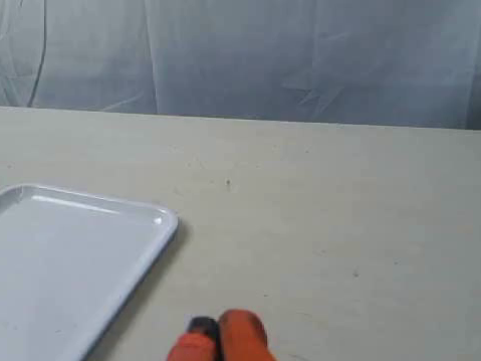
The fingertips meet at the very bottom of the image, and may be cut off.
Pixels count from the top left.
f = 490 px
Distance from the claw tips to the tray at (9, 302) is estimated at 31 centimetres.
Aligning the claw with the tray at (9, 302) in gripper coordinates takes 16 centimetres to the left and 12 centimetres down.
